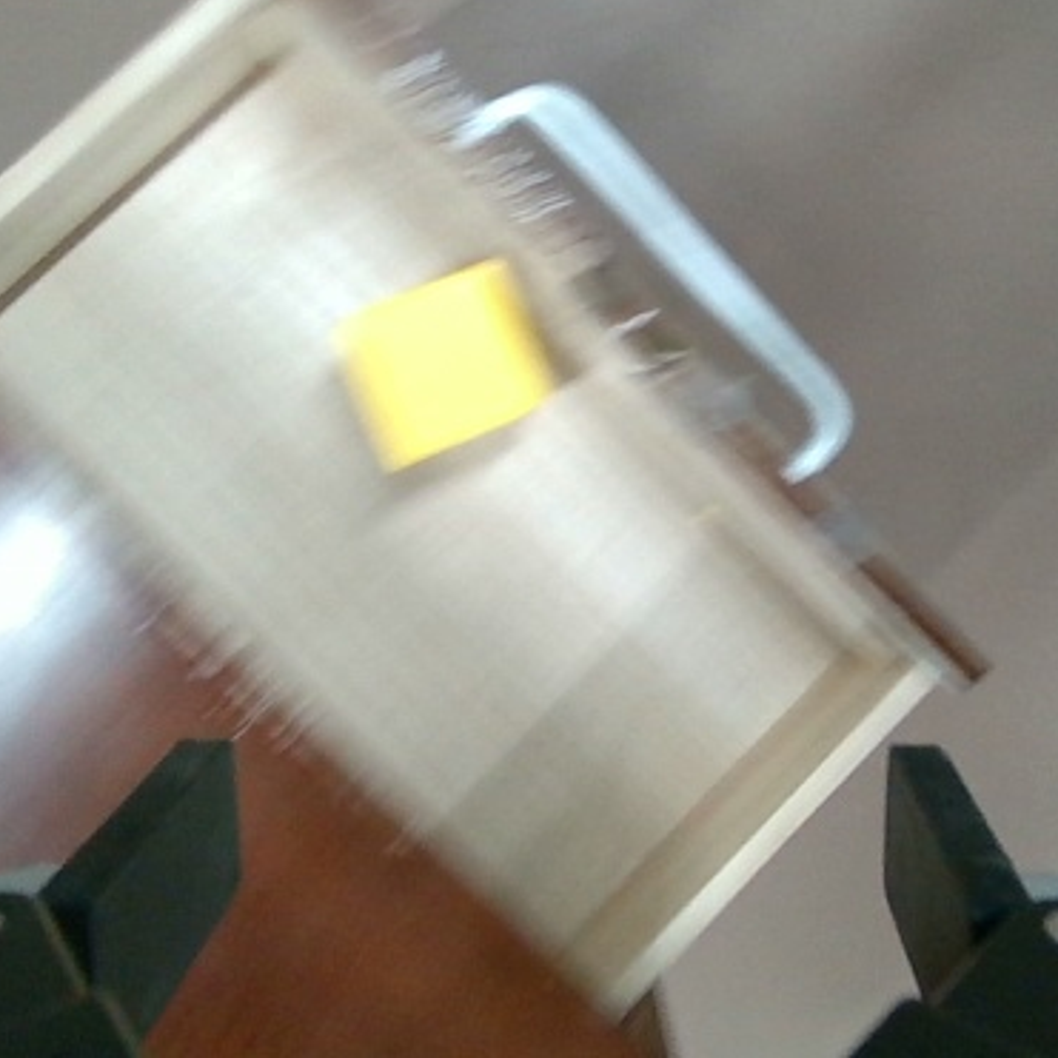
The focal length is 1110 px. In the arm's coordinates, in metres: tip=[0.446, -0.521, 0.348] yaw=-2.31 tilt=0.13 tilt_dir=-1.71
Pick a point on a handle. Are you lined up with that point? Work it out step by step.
Handle: at (586, 144)
Spot straight below the gripper: (533, 565)
Error right in the image ≈ 0.031 m
Error up in the image ≈ 0.171 m
Image right, in the arm's axes = (cos(yaw), sin(yaw)) = (cos(-2.31), sin(-2.31)) = (-0.674, -0.739)
Image up, in the arm's axes = (-sin(yaw), cos(yaw)) = (0.739, -0.674)
Move = error right * image right + error up * image up = 0.031 * (-0.674, -0.739) + 0.171 * (0.739, -0.674) = (0.105, -0.138) m
Target = tip + move = (0.446, -0.521) + (0.105, -0.138) = (0.551, -0.659) m
Length of the move = sqrt(0.105^2 + (-0.138)^2) = 0.173 m
Lined up (within 0.02 m)? 0.173 >= 0.02, so no
